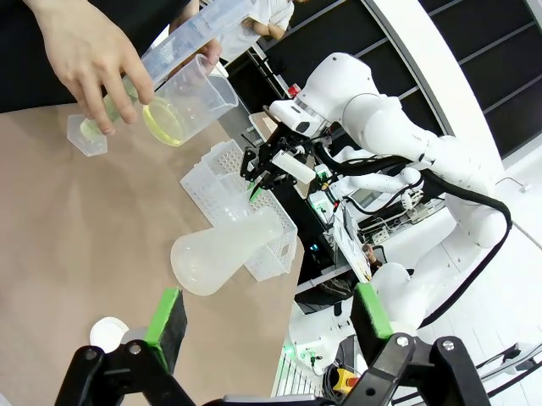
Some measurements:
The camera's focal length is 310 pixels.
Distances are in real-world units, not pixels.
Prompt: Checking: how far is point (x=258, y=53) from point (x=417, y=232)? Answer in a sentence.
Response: The 3D distance between point (x=258, y=53) and point (x=417, y=232) comes to 11.4 ft.

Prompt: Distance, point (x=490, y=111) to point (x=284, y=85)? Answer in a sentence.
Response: The distance from point (x=490, y=111) to point (x=284, y=85) is 10.3 ft.

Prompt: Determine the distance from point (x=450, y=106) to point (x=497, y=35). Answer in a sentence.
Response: The distance from point (x=450, y=106) to point (x=497, y=35) is 4.8 ft.

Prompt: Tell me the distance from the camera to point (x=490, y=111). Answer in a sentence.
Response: Along the camera's viewing axis, point (x=490, y=111) is 11.6 ft out.

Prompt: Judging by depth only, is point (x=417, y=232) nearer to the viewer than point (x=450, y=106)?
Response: No

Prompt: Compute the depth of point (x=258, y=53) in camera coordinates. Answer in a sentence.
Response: The camera is separated from point (x=258, y=53) by 13.1 ft.

